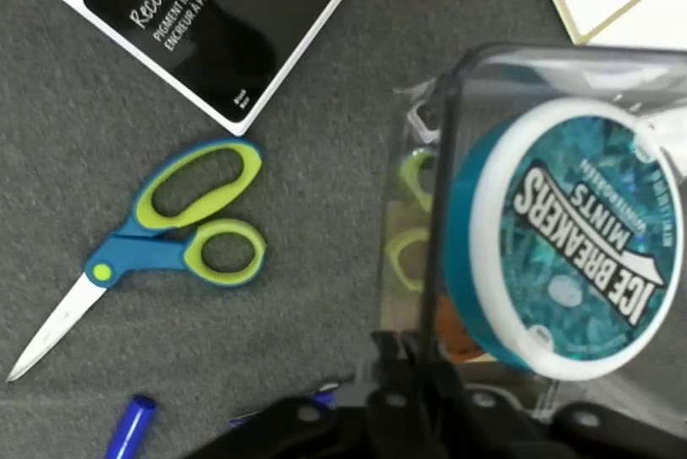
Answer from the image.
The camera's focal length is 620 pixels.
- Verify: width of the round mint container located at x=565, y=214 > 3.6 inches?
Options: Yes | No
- No
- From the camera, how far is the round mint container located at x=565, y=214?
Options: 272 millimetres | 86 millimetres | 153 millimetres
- 153 millimetres
